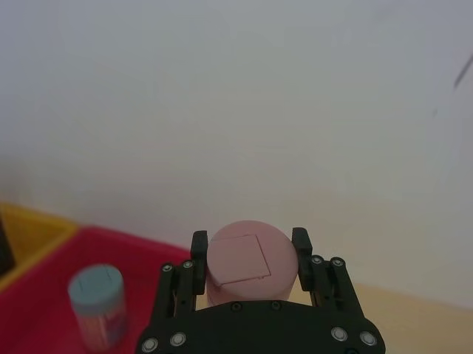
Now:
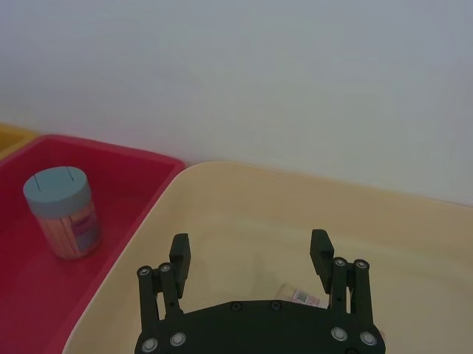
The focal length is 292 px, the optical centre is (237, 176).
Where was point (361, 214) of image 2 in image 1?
[367, 311]
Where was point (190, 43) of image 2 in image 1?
[215, 164]
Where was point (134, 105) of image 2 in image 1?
[163, 206]
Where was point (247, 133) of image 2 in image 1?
hidden
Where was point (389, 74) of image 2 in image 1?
[383, 197]
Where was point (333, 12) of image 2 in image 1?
[334, 151]
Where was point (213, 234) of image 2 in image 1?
hidden
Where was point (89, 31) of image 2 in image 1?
[132, 149]
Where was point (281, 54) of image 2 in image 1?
[292, 177]
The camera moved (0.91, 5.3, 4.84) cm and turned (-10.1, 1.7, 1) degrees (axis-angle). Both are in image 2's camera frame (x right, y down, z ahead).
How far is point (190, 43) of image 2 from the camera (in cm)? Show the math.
In image 1: (215, 164)
Lens distortion: small
With the camera's turn undone = (215, 164) rotated by (10.1, -1.7, -1) degrees = (205, 112)
Shift in y = 112 - 43 = 69 px
Pixels from centre = 112 - 176 = -64 px
Depth = (focal length · move down - pixels from centre · move ahead) / shift = (292 · 5.3 - (-64) · 4.84) / 69 = (1547.6 - (-309.76)) / 69 = 1857.36 / 69 = 26.9 cm
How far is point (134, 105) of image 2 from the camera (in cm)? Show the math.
In image 1: (163, 206)
Lens distortion: small
With the camera's turn undone = (163, 206) rotated by (10.1, -1.7, -1) degrees = (154, 156)
Shift in y = 156 - 105 = 51 px
Pixels from centre = 156 - 176 = -20 px
Depth = (focal length · move down - pixels from centre · move ahead) / shift = (292 · 5.3 - (-20) · 4.84) / 51 = (1547.6 - (-96.8)) / 51 = 1644.4 / 51 = 32.2 cm
